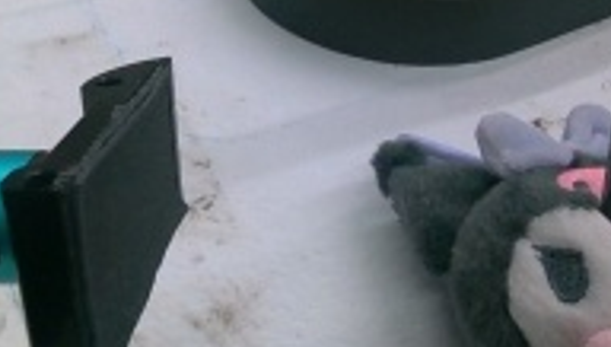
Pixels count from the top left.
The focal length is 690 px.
Give me the depth of the spot at (475, 42). (Unit: centimetres) Write numbers in words.
Twenty-five centimetres.
i need the depth for the plush at (552, 275)
(Unit: centimetres) Write numbers in words.
Fourteen centimetres.
What's farther from the viewpoint: the spot at (39, 297) or the spot at (370, 173)?
The spot at (370, 173).
Does the gap between the lens and the spot at (182, 87) exceed 43 centimetres? Answer yes or no.
No.
Which object has the greater depth, the spot at (488, 186) or the spot at (358, 11)?
The spot at (358, 11).
What depth would a depth sensor at the camera report for the spot at (144, 4), in centimetres? Write numbers in words.
Twenty-eight centimetres.
